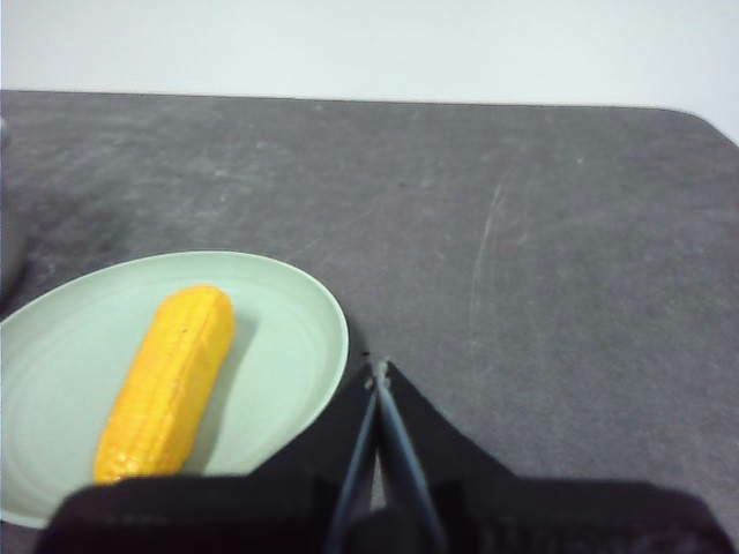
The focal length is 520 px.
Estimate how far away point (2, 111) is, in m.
0.72
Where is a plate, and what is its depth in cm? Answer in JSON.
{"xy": [295, 345], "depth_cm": 31.1}
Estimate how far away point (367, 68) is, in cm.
73.4
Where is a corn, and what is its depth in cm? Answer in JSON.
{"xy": [166, 381], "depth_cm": 24.1}
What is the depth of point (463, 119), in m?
0.68
